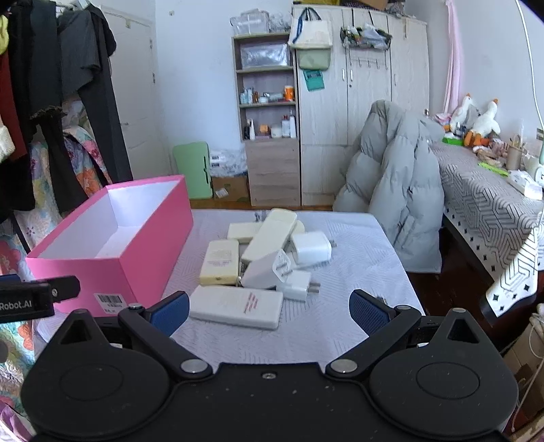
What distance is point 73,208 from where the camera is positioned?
0.86 metres

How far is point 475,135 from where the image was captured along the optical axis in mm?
1023

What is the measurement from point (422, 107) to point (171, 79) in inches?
92.24

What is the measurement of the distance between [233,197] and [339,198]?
144.3 cm

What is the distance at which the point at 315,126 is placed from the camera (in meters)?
1.89

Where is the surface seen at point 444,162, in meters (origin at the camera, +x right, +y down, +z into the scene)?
(0.649, -0.274, 0.742)

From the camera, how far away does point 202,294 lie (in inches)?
12.75

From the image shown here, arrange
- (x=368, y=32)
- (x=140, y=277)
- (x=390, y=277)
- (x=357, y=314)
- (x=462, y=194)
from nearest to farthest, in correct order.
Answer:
(x=357, y=314)
(x=140, y=277)
(x=390, y=277)
(x=462, y=194)
(x=368, y=32)

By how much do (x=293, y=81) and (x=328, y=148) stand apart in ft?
2.25

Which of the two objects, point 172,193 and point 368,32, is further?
point 368,32

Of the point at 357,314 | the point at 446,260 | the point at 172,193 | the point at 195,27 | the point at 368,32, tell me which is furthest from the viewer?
the point at 195,27

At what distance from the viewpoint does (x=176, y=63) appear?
1938mm

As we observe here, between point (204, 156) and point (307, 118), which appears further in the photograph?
point (204, 156)

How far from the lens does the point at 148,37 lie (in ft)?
5.47

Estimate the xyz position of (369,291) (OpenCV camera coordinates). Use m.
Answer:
(0.144, 0.078, 0.335)

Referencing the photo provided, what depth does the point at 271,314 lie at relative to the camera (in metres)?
0.29

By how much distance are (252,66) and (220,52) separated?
47.5 centimetres

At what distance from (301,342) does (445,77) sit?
89.10 inches

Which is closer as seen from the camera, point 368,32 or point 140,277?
point 140,277

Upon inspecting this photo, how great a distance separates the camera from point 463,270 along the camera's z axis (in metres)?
0.73

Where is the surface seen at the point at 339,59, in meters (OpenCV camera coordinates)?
(0.552, -1.366, 1.562)

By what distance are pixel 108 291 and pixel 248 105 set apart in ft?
6.57

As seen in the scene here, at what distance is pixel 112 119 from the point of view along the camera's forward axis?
866 millimetres
